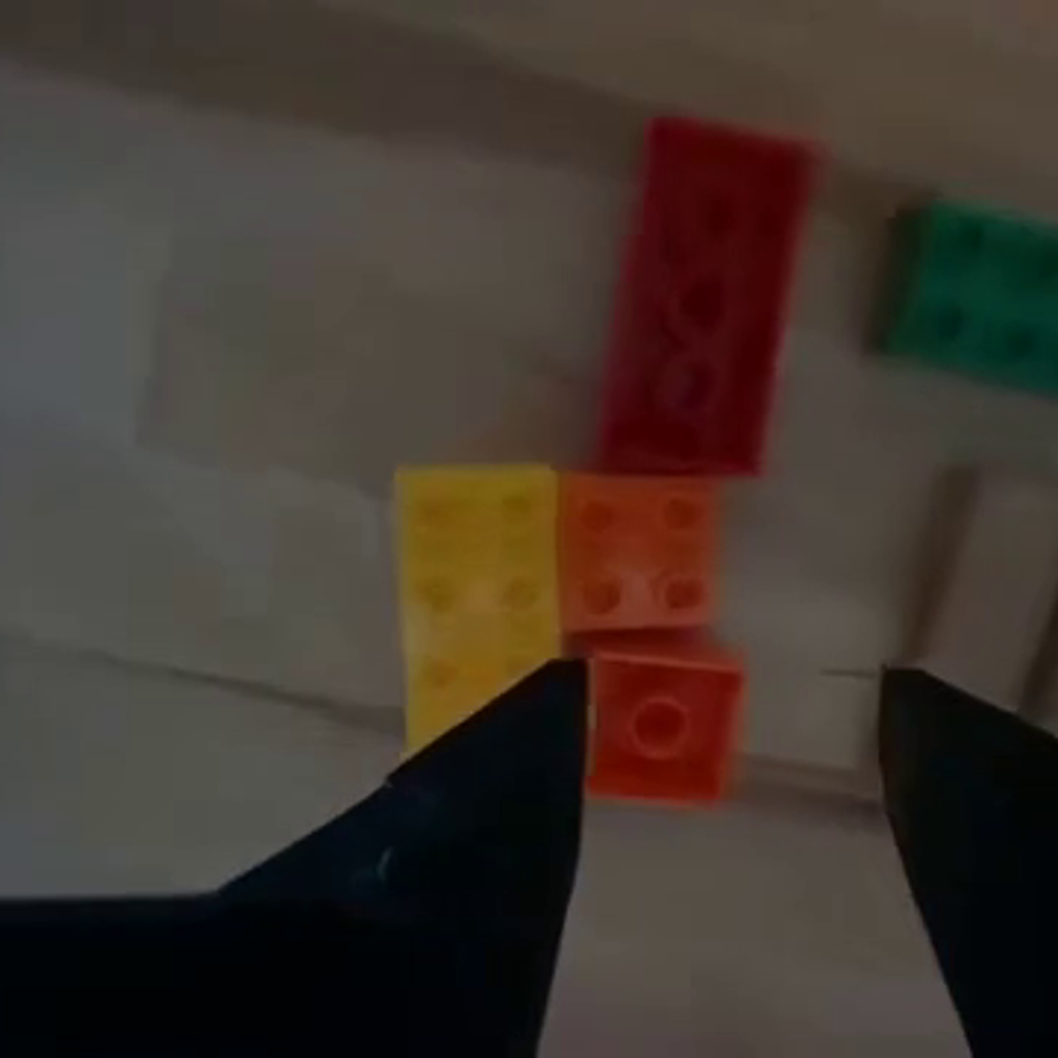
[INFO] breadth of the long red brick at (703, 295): 3.2 cm.
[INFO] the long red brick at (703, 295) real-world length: 6.6 cm.
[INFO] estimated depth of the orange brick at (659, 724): 19.8 cm.
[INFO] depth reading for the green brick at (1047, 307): 19.4 cm.
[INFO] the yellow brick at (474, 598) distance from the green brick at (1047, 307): 13.0 cm.
